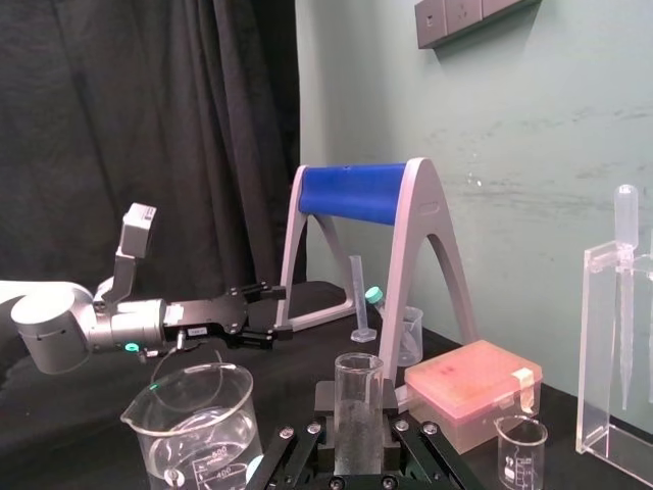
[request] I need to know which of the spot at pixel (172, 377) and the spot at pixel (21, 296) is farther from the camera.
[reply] the spot at pixel (21, 296)
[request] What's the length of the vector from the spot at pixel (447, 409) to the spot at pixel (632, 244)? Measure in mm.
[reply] 211 mm
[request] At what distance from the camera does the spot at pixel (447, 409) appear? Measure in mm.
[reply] 377 mm
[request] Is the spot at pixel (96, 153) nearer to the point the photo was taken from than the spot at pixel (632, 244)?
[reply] no
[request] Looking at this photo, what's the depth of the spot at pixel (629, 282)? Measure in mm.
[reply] 325 mm
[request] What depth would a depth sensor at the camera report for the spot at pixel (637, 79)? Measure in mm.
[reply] 550 mm
